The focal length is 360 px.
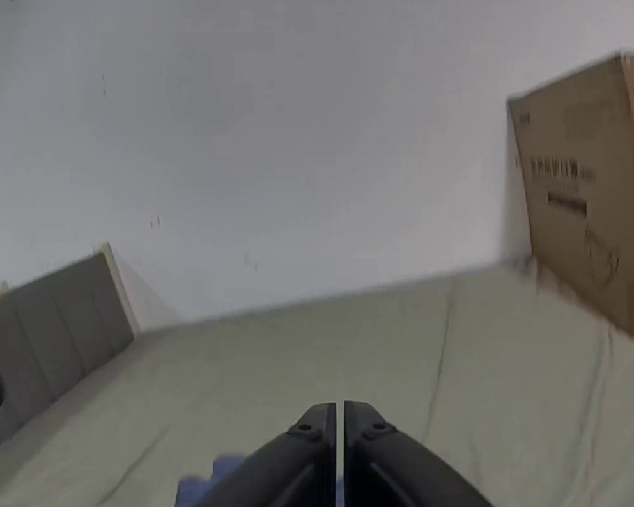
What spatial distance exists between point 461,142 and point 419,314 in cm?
54.5

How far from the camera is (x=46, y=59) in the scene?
1170 mm

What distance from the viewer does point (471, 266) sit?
110.6 cm

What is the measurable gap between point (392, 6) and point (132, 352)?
1.421 meters

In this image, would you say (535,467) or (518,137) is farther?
(518,137)

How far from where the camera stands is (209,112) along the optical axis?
1.128 meters

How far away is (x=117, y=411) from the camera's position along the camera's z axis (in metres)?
0.747

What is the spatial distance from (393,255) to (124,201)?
1013 millimetres

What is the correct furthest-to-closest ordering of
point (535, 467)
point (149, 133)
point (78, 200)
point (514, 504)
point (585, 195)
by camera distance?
point (78, 200), point (149, 133), point (585, 195), point (535, 467), point (514, 504)

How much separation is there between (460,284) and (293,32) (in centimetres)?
93.0

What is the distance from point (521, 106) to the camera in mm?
867

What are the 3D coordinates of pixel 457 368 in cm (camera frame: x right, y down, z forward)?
(25.4, 21.0, 60.7)

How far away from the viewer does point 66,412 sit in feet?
2.573

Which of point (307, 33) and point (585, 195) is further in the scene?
point (307, 33)

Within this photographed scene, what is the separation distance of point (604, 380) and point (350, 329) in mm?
601

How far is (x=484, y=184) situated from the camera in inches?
40.92

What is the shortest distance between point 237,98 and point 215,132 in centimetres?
13.7

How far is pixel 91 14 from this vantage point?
109.1cm

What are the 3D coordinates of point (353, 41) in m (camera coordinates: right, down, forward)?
(0.104, -0.652, 0.995)

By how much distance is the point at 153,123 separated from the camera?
117.0cm

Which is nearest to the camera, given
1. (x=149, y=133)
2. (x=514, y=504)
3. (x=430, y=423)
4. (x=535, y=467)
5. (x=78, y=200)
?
(x=514, y=504)

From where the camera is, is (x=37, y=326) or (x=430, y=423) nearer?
(x=430, y=423)

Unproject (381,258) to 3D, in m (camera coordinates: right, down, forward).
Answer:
(0.208, 0.016, 1.154)
